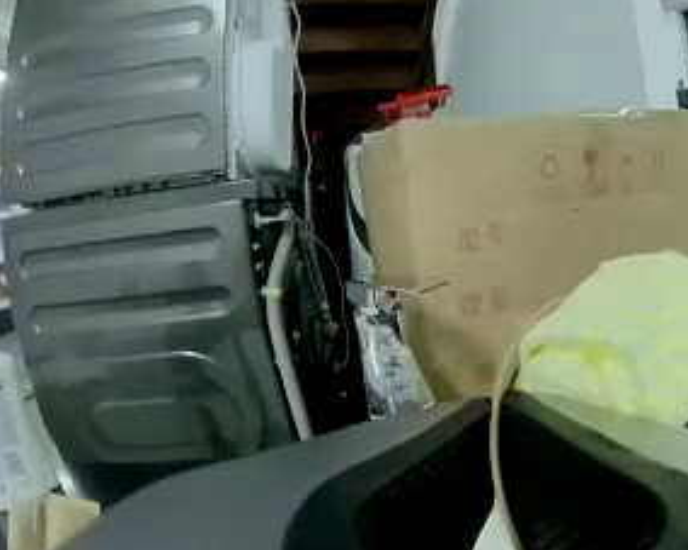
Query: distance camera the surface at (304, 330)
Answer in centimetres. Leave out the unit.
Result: 79.1
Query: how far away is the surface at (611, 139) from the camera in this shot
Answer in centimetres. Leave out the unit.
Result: 33.5
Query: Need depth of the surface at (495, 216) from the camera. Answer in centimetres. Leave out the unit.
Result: 36.3
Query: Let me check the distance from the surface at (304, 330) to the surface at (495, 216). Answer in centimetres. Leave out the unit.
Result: 51.9
